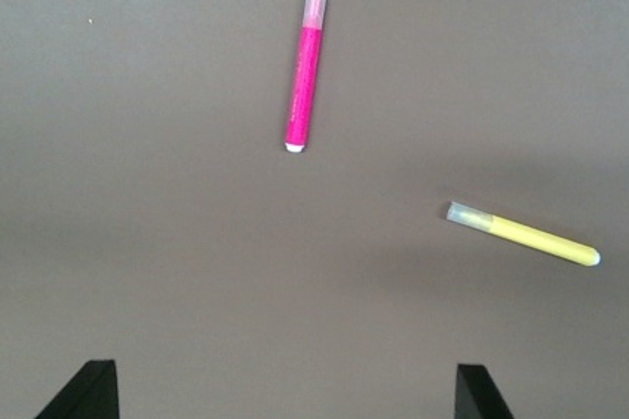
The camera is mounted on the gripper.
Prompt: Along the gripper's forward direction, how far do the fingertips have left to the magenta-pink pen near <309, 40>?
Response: Roughly 0.302 metres.

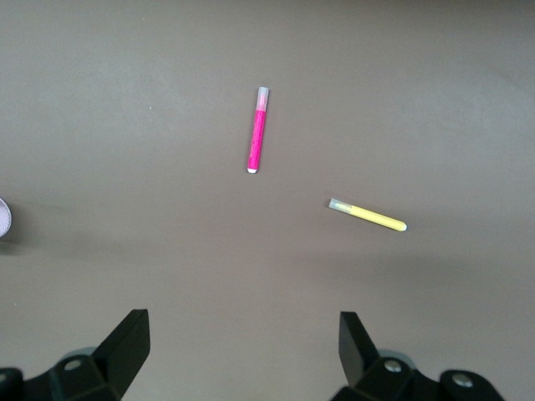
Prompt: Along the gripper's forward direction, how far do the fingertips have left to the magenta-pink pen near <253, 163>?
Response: Roughly 0.365 metres.

